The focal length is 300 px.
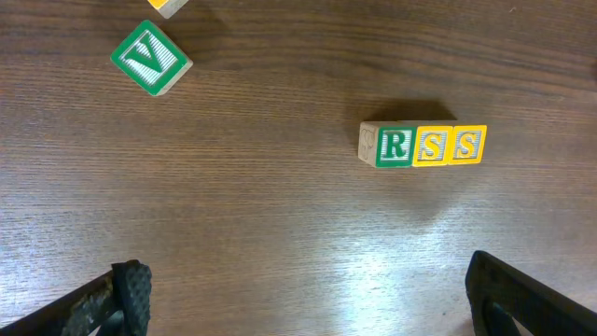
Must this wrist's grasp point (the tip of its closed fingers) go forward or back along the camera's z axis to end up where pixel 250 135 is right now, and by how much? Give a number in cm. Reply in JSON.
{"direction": "forward", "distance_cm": 12.9}

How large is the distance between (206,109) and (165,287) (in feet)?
0.483

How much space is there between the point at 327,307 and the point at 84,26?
11.34 inches

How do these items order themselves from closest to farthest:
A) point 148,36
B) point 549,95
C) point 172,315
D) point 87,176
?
point 148,36
point 87,176
point 172,315
point 549,95

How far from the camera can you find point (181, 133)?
21.3 cm

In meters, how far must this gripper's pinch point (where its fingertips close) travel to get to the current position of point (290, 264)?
0.175

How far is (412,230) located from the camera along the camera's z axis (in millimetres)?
281

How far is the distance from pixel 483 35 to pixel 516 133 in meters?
0.098

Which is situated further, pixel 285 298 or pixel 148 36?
pixel 285 298

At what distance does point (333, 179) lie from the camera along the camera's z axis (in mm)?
249

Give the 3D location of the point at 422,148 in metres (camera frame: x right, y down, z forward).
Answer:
(0.091, -0.015, 0.223)

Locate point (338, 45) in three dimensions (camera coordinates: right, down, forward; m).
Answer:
(0.029, -0.090, 0.220)

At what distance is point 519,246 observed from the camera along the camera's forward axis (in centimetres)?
31.9

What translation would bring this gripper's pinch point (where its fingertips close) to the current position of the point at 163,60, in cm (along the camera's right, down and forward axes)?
(-7.5, -9.5, 7.5)

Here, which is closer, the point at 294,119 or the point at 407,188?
the point at 294,119

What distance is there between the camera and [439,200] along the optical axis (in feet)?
0.914

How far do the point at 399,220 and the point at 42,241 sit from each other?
28.0 centimetres

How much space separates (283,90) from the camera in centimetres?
22.0

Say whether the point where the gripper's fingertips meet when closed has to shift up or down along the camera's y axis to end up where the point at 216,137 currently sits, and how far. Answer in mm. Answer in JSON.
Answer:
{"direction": "up", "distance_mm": 56}

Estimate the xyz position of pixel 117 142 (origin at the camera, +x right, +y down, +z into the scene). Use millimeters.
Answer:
(-124, -18, 205)

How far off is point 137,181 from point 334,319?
0.710 feet

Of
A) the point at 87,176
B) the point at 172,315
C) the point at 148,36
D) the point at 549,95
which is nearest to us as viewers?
the point at 148,36

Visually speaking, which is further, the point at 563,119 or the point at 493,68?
the point at 563,119

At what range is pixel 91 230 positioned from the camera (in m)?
0.217

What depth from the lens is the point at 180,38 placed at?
0.644 ft

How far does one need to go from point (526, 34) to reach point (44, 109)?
0.366 meters

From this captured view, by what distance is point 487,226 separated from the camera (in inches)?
11.83
